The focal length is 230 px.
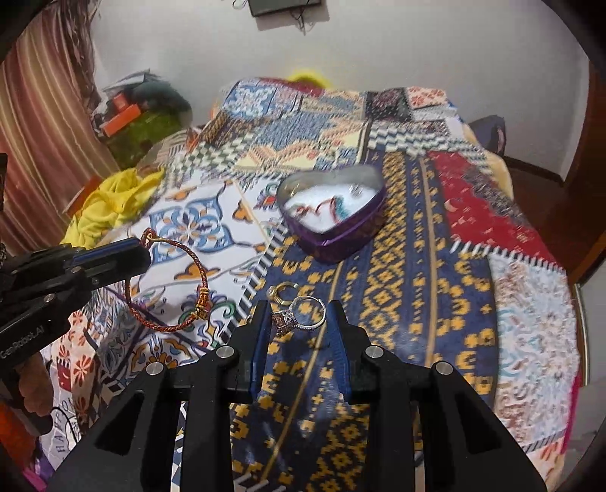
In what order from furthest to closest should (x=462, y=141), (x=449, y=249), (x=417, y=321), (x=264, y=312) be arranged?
(x=462, y=141)
(x=449, y=249)
(x=417, y=321)
(x=264, y=312)

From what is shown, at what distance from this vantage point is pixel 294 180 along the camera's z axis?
0.230 metres

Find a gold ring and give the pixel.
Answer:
[282, 291]

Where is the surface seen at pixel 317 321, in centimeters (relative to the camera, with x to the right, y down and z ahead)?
(1.5, 4.9, 15.5)

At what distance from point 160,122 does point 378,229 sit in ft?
5.816

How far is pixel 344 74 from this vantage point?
3.441 feet

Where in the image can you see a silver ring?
(299, 316)

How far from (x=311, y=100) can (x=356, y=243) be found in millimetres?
553

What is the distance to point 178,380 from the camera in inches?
2.57

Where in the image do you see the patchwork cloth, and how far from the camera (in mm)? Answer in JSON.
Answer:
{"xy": [417, 265], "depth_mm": 157}

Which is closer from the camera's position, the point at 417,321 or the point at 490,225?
the point at 417,321

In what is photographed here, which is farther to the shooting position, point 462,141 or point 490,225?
point 462,141

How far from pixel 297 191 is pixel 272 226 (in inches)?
1.71

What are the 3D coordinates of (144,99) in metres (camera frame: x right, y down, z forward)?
(-1.031, -1.028, 1.098)

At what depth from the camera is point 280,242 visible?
0.216 m

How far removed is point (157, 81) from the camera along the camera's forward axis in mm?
1113

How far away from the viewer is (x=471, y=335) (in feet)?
0.358

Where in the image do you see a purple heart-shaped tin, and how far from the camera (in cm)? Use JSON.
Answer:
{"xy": [333, 242], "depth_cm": 16.7}

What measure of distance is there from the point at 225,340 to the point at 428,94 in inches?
30.40

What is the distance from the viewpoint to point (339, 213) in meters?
0.182

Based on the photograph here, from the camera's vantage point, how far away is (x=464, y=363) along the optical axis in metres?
0.101
